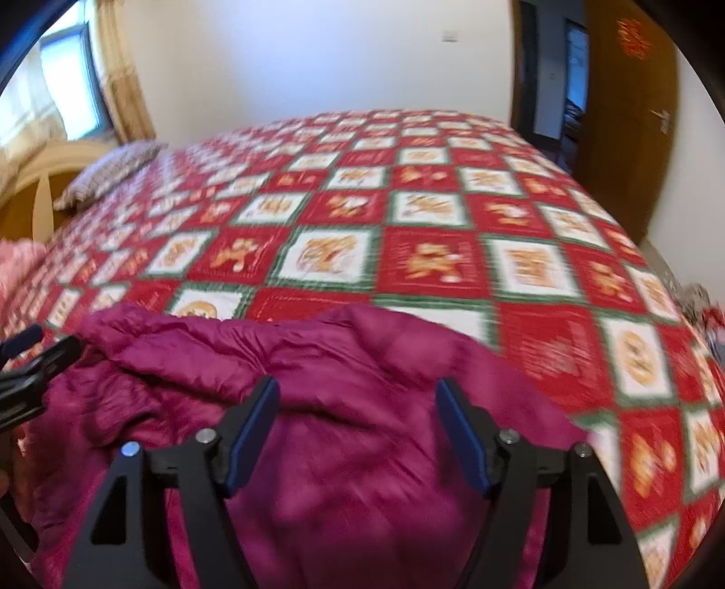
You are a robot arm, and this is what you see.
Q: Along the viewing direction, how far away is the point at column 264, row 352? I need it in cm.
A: 16.0 cm
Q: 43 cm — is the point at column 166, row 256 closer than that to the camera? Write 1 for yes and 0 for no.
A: 1
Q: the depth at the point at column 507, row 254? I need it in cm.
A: 23.7 cm
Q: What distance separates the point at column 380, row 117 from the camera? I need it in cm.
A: 70.9 cm
